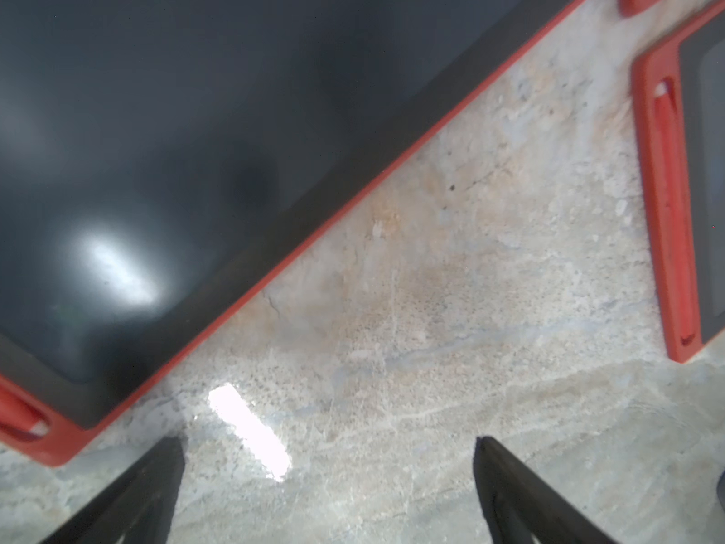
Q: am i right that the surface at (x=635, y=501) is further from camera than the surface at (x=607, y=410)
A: Yes.
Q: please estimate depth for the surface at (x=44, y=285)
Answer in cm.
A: The estimated depth of the surface at (x=44, y=285) from the camera is 6.9 centimeters.
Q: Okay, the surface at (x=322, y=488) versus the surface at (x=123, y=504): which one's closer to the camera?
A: Measured from the camera, the closer of the surface at (x=322, y=488) and the surface at (x=123, y=504) is the surface at (x=123, y=504).
